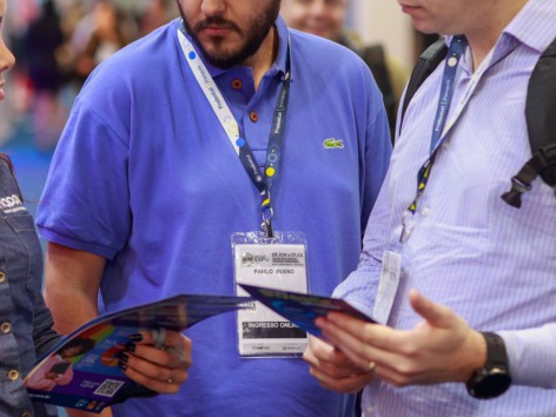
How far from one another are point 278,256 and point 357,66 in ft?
1.37

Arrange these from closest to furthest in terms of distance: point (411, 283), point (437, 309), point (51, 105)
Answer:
point (437, 309) < point (411, 283) < point (51, 105)

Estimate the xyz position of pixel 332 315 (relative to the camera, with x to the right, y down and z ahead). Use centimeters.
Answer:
(6, 12, 152)

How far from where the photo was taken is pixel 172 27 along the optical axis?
2128 mm

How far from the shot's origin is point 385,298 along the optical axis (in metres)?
1.74

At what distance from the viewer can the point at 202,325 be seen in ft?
6.58

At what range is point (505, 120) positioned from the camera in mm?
1627

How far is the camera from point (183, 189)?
199 cm

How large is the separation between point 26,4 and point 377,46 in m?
19.1

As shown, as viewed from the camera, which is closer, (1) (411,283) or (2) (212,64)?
(1) (411,283)

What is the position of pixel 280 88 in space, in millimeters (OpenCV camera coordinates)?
(5, -193, 2108)

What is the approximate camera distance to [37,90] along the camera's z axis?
17.7 meters

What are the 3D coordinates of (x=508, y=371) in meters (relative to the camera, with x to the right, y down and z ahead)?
(0.26, 0.18, 1.48)

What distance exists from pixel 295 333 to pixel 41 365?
1.44ft

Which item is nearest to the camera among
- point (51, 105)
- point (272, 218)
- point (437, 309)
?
point (437, 309)

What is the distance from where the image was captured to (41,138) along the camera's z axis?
1776 centimetres

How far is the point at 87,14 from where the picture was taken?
22.7 m

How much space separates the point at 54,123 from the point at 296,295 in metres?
17.5

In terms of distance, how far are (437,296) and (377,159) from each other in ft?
1.93

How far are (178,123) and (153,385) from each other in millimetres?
430

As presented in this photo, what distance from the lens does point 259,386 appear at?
1.99 m

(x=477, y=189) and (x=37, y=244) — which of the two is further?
(x=37, y=244)

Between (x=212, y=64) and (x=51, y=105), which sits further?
(x=51, y=105)
